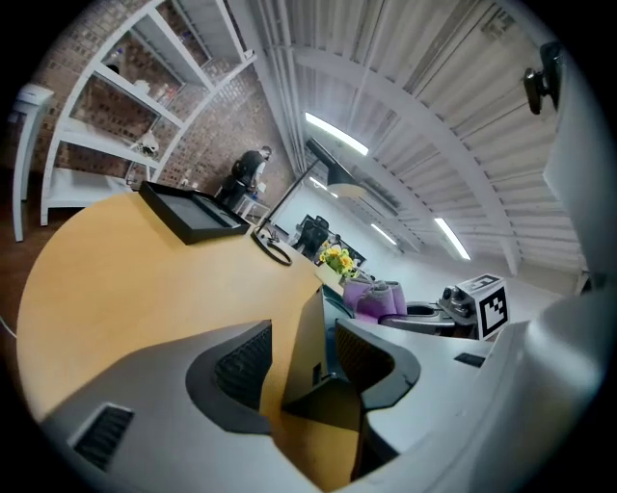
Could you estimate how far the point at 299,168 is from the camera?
16.770ft

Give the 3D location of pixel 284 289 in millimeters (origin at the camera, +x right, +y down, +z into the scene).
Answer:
(-61, 121, 384)

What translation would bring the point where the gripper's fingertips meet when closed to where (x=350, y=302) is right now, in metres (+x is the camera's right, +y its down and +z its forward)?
(0.053, 0.028, 0.083)

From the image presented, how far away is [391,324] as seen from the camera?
164 mm

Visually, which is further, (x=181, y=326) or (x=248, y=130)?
(x=248, y=130)

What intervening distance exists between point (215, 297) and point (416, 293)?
4.780 m

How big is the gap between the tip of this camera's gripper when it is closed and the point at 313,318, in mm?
149

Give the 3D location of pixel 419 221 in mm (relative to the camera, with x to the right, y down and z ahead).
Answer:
(3111, -641, 3436)

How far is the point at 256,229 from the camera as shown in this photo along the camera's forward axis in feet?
2.031

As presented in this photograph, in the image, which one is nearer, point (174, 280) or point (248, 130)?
point (174, 280)

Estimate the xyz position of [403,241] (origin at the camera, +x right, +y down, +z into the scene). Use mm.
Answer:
(3483, -139, 4742)

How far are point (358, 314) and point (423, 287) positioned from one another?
4.636m

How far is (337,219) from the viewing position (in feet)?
16.597

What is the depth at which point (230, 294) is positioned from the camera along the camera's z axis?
0.761 feet

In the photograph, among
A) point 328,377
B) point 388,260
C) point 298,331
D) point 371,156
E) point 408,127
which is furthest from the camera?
point 388,260

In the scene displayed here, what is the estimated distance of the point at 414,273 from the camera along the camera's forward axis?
393.9cm

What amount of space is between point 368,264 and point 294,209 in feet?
10.847

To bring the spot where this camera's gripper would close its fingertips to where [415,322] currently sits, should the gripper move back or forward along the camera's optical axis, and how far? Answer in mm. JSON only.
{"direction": "forward", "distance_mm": 39}

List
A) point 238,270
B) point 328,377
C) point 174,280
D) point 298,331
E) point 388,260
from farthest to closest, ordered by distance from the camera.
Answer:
point 388,260, point 238,270, point 298,331, point 174,280, point 328,377

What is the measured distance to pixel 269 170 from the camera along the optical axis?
4012mm

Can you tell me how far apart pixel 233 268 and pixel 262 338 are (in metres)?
0.252

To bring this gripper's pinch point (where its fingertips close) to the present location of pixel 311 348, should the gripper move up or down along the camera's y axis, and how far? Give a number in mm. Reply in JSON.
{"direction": "down", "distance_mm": 81}

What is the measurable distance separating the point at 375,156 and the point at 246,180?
2.702m

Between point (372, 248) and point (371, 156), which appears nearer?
point (371, 156)

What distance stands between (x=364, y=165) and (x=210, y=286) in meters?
3.615

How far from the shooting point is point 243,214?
2600 millimetres

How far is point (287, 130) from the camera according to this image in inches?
124.00
